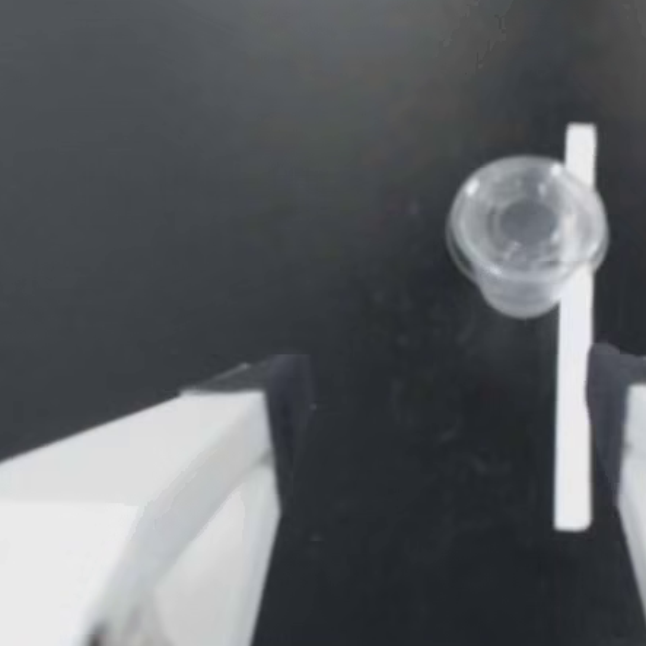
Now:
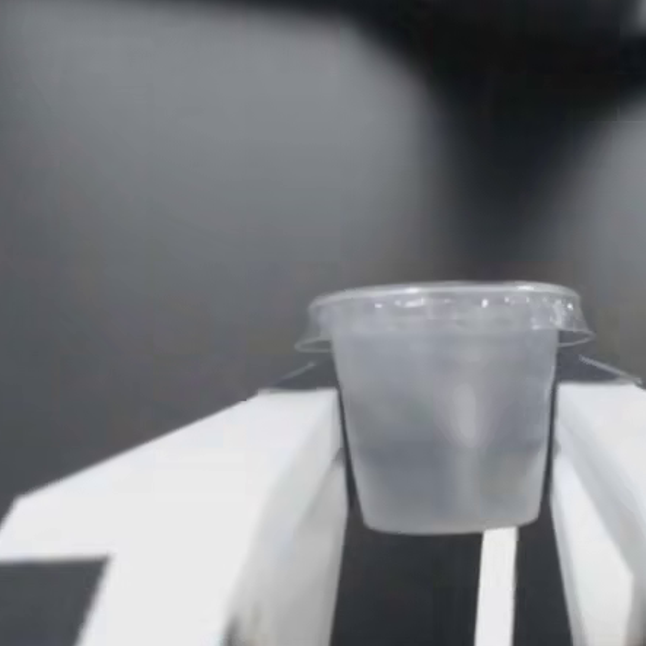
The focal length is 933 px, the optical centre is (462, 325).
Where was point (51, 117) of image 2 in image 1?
out of view
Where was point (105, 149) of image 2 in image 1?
out of view
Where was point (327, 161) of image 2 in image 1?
out of view
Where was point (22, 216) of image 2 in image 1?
out of view
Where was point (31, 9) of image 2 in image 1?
out of view
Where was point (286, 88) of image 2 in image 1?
out of view
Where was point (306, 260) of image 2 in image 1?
out of view
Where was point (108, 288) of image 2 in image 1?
out of view
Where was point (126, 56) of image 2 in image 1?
out of view
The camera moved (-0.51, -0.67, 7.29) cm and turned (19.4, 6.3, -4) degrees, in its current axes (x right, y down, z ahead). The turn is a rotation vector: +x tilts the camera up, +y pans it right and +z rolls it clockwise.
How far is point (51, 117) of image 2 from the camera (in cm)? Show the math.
In image 1: out of view, so can't triangulate
Depth by eye ≈ 34.3 cm
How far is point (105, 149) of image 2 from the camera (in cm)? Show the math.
In image 1: out of view, so can't triangulate
Depth by eye ≈ 32.9 cm
